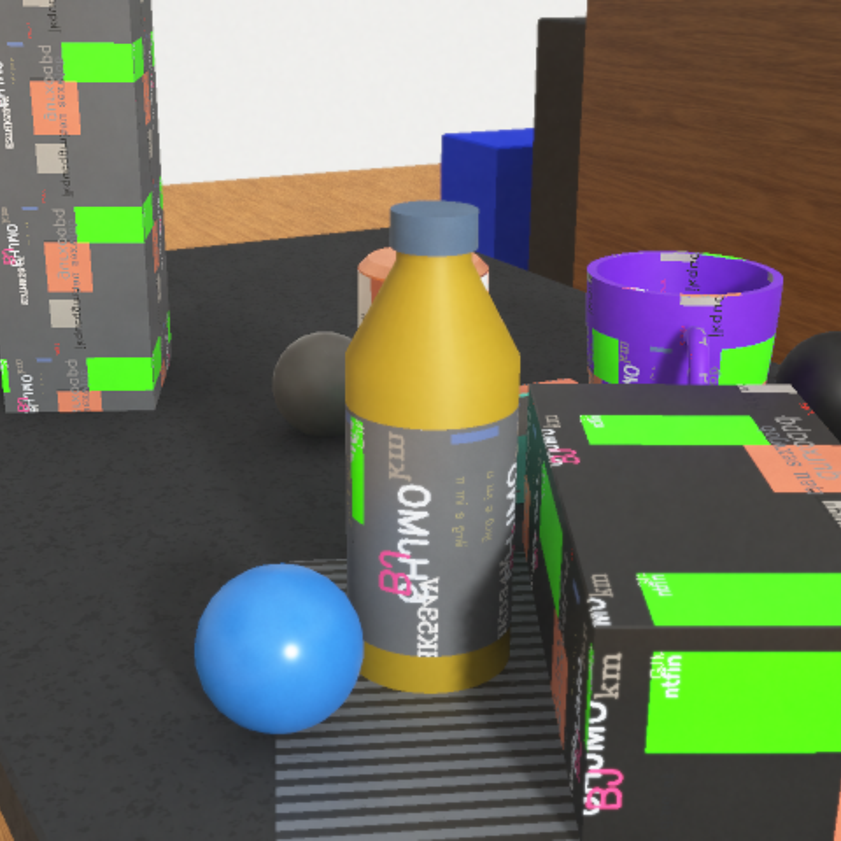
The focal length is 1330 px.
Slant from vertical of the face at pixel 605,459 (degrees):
90
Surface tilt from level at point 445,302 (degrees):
62
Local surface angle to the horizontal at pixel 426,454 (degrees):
90
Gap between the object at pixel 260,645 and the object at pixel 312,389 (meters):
0.228
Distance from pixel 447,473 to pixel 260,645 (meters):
0.085
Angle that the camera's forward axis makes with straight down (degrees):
70
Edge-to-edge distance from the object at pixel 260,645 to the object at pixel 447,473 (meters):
0.012
